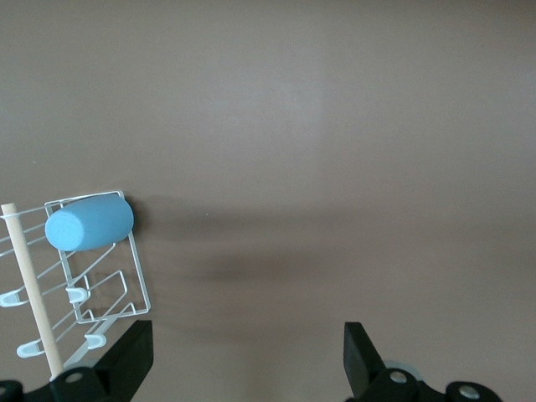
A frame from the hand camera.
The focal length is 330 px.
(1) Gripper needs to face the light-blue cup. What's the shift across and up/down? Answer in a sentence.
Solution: Move 225mm to the left and 15mm up.
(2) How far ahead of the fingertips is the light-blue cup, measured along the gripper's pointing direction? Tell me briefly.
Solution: The light-blue cup: 276mm.
